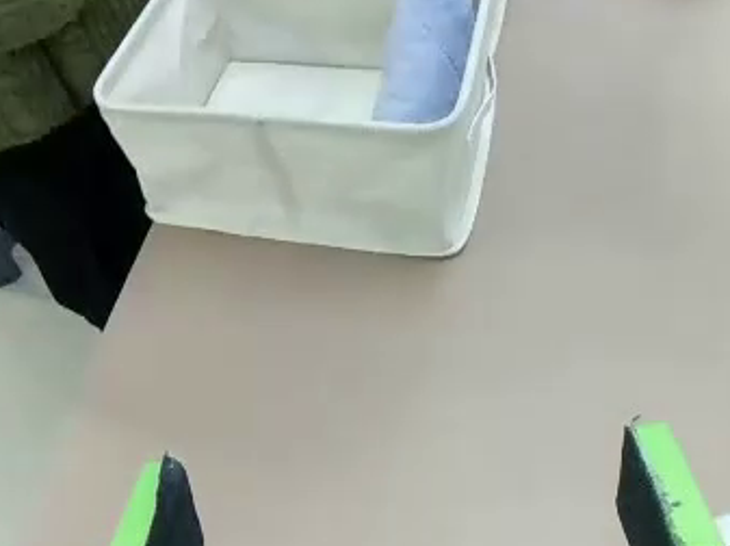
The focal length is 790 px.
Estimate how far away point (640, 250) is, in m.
0.58
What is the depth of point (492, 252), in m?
0.60
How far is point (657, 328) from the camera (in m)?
0.54
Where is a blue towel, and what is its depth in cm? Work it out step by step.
Position in the image: (429, 33)
Edge pixels: (398, 7), (472, 22)
Apparent span = sqrt((472 - 398)**2 + (22 - 7)**2) = 76 px
Actual span ~ 5.9 cm
Distance = focal length * actual span / apparent span = 790 * 5.9 / 76 = 61.3 cm
